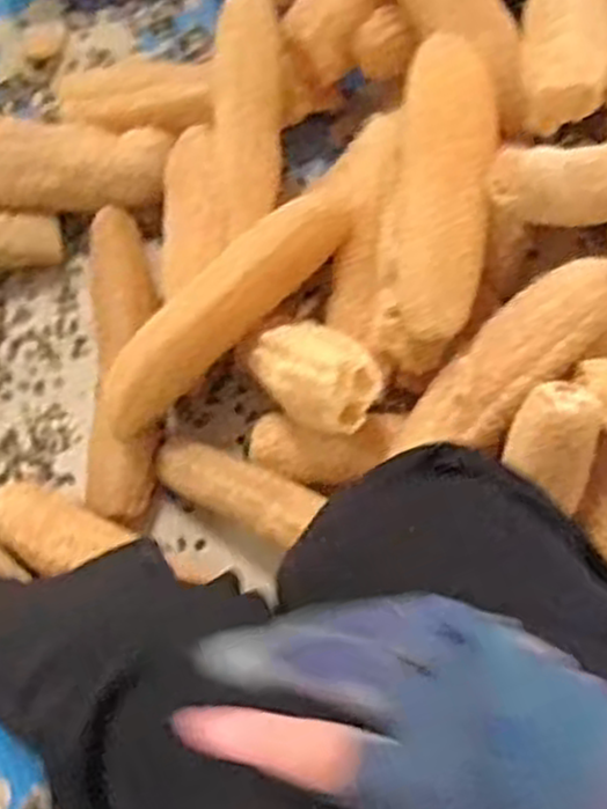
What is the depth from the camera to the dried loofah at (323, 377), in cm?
71.8
